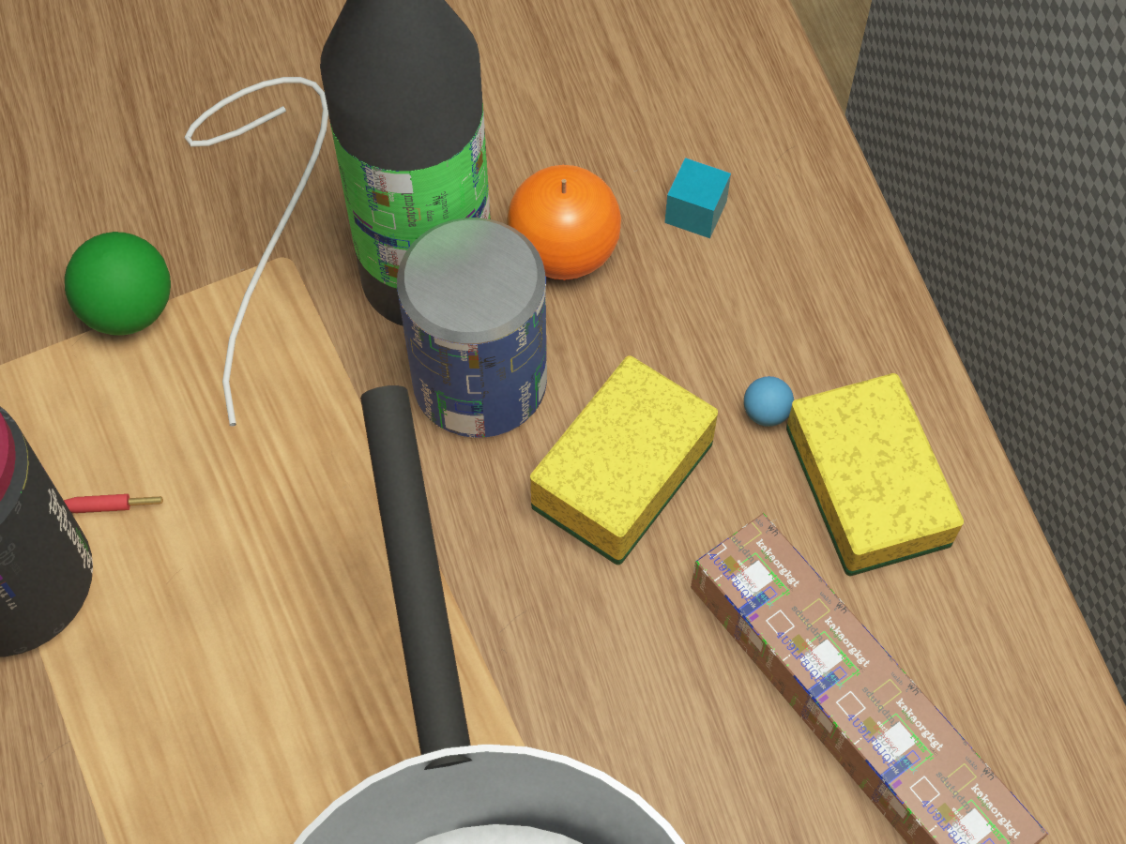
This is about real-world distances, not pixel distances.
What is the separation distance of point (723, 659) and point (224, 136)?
17.01 inches

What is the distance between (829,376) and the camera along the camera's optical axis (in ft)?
3.11

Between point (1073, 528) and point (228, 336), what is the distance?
674 mm

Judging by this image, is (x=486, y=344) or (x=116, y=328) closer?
(x=486, y=344)

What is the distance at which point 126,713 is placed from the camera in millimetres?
859

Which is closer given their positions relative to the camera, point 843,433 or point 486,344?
point 486,344

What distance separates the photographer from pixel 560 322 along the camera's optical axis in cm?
96.5

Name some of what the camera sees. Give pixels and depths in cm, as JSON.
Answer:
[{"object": "plug", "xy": [108, 503], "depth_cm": 90.3}, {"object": "sponge", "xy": [623, 459], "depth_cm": 88.1}]

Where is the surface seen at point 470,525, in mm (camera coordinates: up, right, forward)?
(-55, -49, 907)

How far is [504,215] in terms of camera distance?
99.8 cm

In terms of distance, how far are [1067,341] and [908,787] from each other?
1.676 feet

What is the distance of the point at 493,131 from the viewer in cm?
102.6

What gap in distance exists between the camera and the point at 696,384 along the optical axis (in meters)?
0.95

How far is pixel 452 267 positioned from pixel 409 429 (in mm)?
109

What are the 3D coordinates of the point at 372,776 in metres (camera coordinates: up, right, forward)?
(-0.151, -0.081, 0.727)

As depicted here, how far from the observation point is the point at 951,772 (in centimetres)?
80.9

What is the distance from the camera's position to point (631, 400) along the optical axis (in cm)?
89.7

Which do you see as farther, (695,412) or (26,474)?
(695,412)
